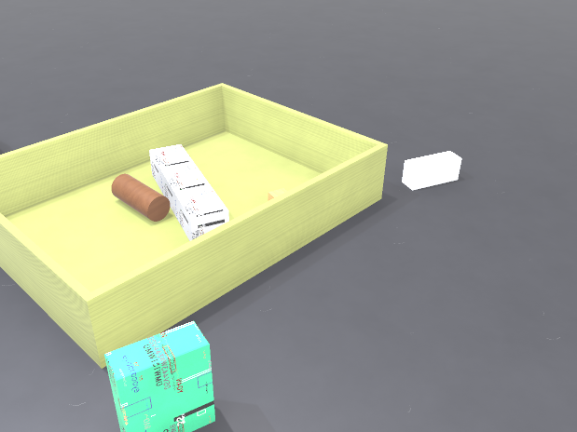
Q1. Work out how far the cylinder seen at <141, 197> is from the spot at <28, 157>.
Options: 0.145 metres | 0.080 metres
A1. 0.145 metres

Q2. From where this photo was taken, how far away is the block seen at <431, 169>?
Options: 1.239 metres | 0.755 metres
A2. 0.755 metres

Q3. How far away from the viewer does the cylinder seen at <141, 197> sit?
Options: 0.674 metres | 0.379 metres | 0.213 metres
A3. 0.674 metres

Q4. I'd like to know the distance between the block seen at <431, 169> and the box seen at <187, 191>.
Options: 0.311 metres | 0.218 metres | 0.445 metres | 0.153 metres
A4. 0.311 metres

